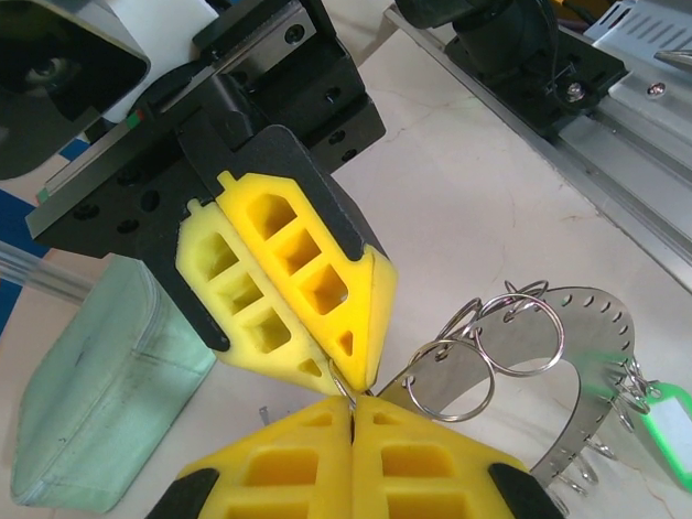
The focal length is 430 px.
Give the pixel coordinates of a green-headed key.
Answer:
(672, 428)

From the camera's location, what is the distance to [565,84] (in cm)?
32.3

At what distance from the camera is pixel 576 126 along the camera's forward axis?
1.024 feet

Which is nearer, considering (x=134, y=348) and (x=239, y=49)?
(x=239, y=49)

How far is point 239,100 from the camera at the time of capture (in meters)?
0.109

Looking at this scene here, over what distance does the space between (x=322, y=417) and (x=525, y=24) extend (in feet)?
1.174

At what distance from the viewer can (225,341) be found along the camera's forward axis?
11.2 cm

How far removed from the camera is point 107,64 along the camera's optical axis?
86 mm

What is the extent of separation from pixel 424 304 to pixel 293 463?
0.862 ft

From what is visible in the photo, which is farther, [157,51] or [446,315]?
[446,315]

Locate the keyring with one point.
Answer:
(561, 336)

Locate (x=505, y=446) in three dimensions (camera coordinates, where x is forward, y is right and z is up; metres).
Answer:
(0.241, 0.089, -0.105)

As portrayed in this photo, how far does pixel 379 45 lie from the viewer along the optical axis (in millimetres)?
610

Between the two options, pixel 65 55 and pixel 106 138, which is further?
pixel 106 138

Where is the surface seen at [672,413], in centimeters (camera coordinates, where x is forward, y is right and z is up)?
(18.5, 14.1, -6.7)

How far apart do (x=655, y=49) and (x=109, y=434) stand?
57.8 centimetres

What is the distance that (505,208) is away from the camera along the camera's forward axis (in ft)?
1.048

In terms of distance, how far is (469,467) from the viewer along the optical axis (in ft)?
0.209

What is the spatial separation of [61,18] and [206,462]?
0.246 feet
